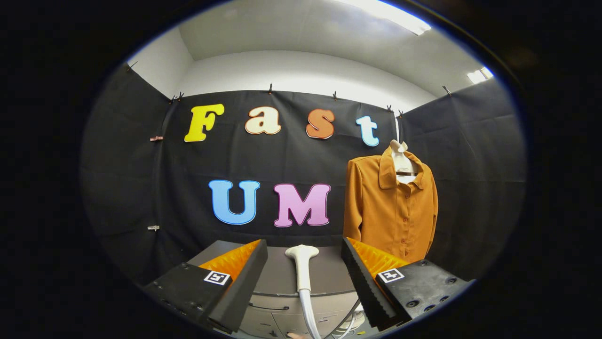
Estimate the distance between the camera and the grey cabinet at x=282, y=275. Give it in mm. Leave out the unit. 343
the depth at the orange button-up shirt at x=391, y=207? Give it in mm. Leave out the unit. 434
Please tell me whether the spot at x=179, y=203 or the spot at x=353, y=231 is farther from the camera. spot at x=179, y=203
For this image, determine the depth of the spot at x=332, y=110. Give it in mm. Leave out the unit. 1070
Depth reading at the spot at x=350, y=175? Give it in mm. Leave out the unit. 471
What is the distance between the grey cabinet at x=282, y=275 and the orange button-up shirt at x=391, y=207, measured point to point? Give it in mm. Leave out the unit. 410
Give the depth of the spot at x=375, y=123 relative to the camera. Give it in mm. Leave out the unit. 1151
